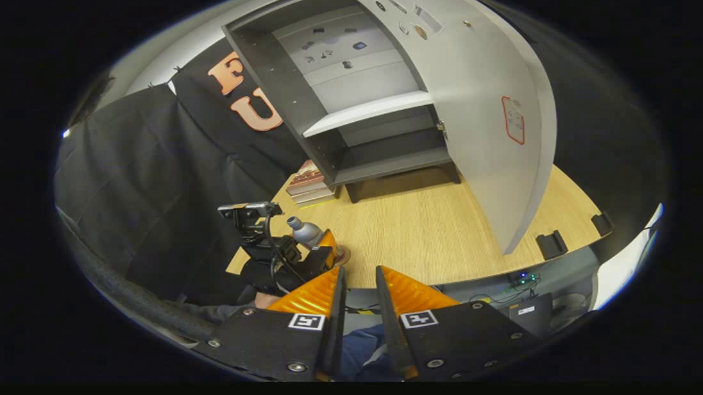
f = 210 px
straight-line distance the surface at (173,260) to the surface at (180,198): 48.1 cm.
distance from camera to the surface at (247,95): 102.4 cm.
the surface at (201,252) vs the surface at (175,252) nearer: The surface at (175,252).
